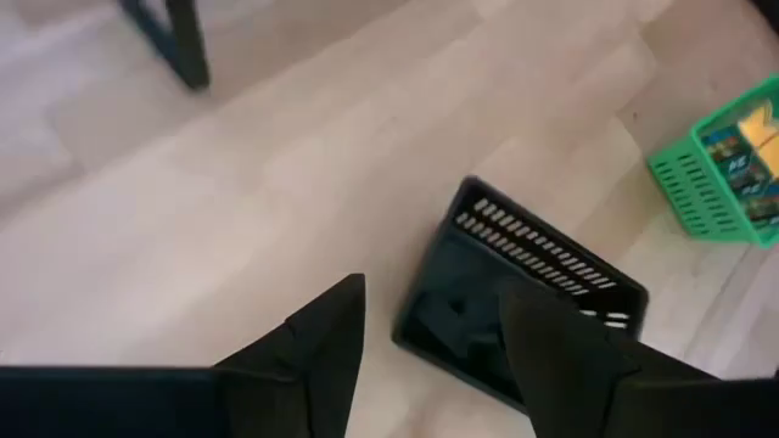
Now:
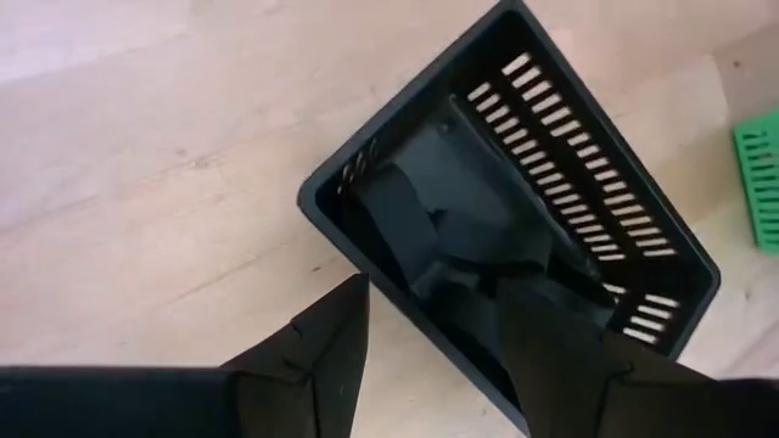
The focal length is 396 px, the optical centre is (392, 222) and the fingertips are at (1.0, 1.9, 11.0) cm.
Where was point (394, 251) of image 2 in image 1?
[441, 339]
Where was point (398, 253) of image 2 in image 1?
[444, 339]
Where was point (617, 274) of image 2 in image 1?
[587, 302]
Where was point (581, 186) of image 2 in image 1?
[544, 257]
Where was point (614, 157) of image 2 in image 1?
[557, 242]
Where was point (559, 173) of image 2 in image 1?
[528, 252]
